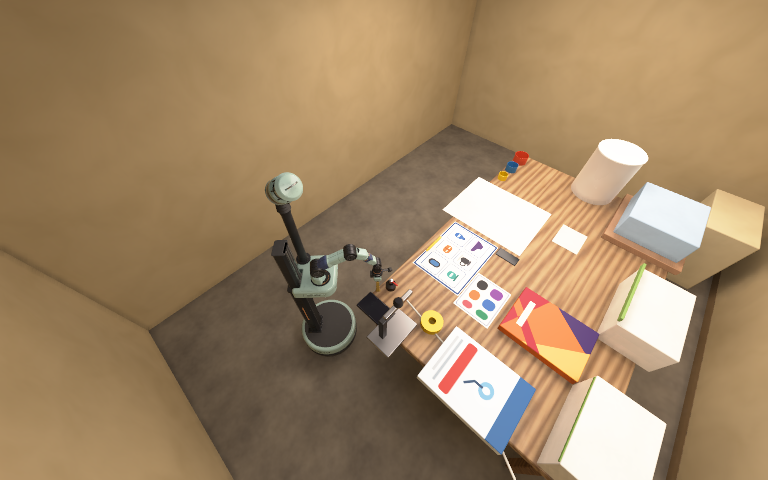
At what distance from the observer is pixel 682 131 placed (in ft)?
8.88

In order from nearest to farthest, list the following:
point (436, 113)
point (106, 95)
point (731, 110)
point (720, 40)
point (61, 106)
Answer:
1. point (61, 106)
2. point (106, 95)
3. point (720, 40)
4. point (731, 110)
5. point (436, 113)

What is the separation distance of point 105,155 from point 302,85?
1.34 metres

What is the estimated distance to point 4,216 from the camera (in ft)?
4.62

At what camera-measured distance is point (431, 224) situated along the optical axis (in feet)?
10.28

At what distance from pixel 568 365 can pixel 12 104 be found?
9.536 ft

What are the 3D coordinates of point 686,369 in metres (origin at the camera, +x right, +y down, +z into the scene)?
(2.382, 1.020, 2.216)

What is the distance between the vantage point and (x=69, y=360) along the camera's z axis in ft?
4.27

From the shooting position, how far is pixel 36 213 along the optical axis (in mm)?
1487

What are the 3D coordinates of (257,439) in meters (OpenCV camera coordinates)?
(-0.866, 1.366, 1.926)

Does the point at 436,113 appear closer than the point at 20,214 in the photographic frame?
No

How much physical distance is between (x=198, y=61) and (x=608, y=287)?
113.57 inches

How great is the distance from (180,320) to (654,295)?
11.193 feet

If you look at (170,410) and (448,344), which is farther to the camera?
(170,410)

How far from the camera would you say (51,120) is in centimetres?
135.0

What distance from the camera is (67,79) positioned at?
4.325 feet

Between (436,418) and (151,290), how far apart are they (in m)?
2.37

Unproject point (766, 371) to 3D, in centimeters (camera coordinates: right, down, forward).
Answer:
(229.9, 79.0, 169.1)

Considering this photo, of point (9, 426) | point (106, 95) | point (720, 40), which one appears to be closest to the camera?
point (9, 426)

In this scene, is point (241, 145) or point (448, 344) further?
point (241, 145)

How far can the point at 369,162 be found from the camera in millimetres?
3395

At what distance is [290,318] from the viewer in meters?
2.46

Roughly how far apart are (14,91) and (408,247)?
8.640ft
